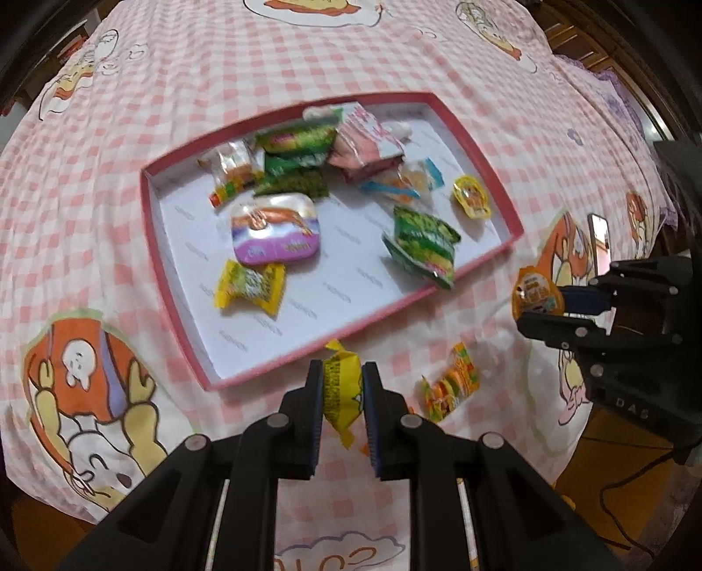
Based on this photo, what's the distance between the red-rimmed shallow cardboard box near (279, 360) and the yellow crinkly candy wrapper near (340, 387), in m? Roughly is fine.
0.06 m

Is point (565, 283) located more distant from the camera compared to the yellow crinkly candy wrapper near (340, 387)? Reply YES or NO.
YES

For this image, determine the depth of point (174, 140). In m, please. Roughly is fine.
0.18 m

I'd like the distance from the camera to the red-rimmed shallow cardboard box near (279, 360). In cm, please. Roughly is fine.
15 cm

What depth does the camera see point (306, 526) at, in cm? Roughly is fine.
16 cm

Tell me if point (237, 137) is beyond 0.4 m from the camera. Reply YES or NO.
NO

